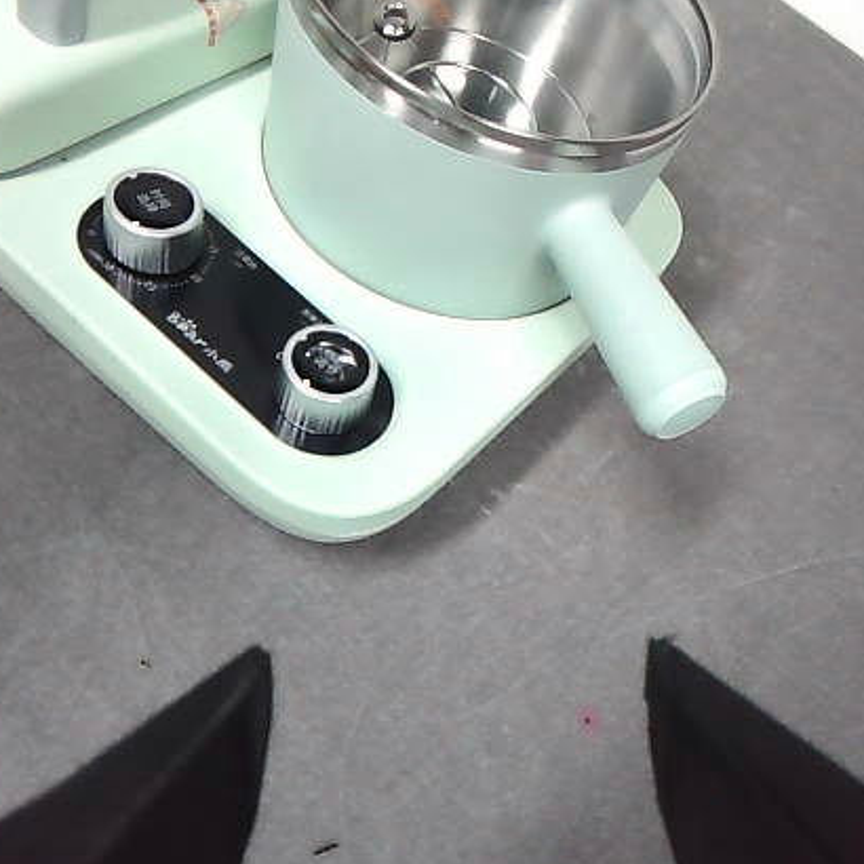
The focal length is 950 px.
Question: Relative to the gripper's fingertips, what are the x, y and z of the lid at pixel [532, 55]? Camera axes x right, y up, z forward; units centimetres.
Answer: 2.8, 18.3, 25.0

Question: How far is the chrome handle from the fingertips along the camera's axes (x right, y up, z forward)? Express x, y, z in centimetres as the signed offset from the fingertips to it.
Answer: -13.8, 17.9, 20.2

